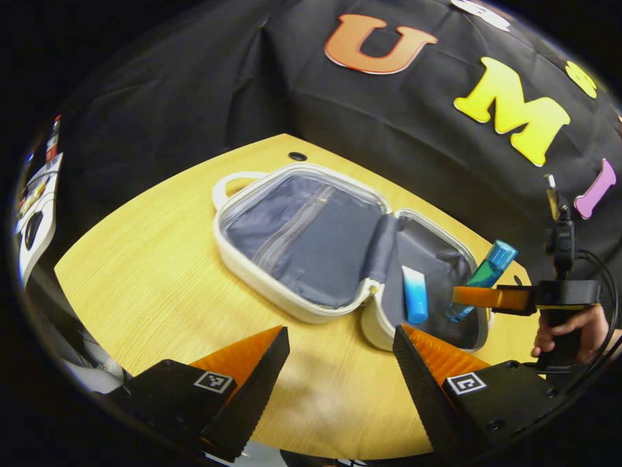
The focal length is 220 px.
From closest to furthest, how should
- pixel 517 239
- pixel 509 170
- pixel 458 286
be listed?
pixel 458 286 → pixel 509 170 → pixel 517 239

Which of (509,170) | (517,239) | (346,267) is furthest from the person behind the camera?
(517,239)

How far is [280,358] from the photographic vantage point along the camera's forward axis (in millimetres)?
121

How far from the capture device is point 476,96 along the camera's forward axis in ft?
1.079

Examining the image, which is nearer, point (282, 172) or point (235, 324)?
point (235, 324)

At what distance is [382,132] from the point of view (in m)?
0.538

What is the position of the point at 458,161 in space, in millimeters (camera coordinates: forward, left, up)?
(483, -414, 247)

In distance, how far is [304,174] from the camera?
38.7 cm

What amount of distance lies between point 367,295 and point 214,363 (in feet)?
0.599

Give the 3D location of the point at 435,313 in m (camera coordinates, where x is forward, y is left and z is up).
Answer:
(0.285, -0.199, -0.149)

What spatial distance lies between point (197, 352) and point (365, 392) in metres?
0.200

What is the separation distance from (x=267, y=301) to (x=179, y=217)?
201mm

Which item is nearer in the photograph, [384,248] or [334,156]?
[384,248]

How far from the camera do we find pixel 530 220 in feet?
1.435

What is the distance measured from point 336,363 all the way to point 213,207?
315mm

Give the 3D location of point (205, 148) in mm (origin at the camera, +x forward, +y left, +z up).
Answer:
(633, 378, 328)

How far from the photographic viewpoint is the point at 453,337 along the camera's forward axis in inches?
9.59

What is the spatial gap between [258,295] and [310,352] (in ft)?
0.326

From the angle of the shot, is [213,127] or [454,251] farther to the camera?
[213,127]

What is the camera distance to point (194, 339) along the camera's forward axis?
0.185 meters

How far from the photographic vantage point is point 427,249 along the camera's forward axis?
15.64 inches

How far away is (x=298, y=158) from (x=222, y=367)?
54.9 centimetres

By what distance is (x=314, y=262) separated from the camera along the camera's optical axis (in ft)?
0.851
